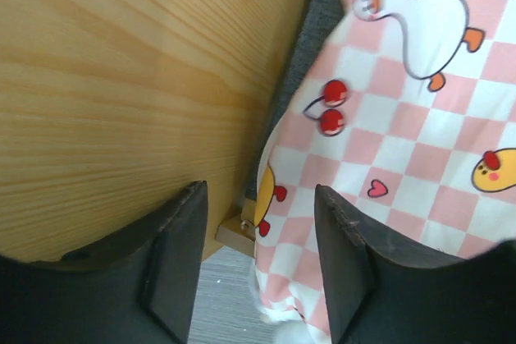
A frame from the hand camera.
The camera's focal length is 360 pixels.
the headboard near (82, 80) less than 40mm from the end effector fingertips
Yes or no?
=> No.
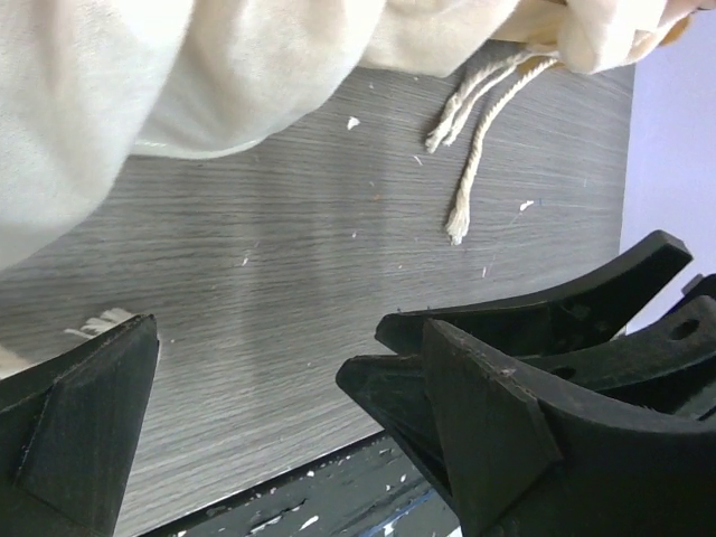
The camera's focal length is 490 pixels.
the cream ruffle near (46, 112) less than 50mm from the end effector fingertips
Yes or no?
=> No.
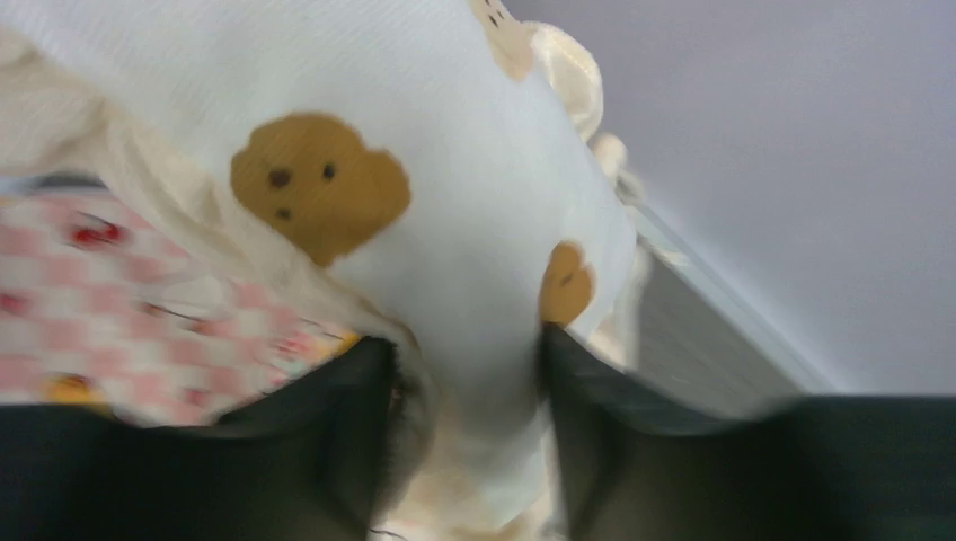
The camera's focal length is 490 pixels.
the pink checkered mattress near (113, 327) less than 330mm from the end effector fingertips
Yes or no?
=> Yes.
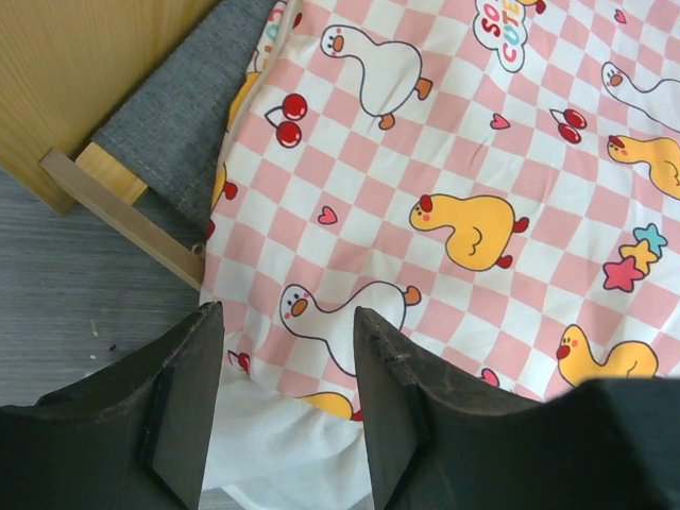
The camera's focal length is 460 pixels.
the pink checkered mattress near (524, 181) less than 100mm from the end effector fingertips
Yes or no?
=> No.
